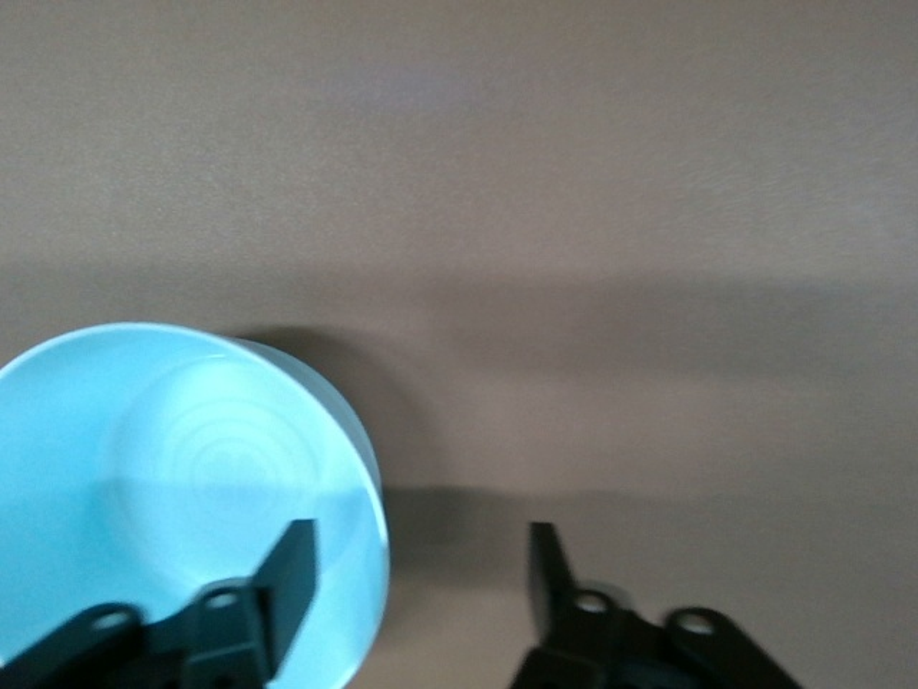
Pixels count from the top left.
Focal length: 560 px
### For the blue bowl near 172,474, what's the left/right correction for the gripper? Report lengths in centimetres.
Roughly 8 centimetres left for the blue bowl near 172,474.

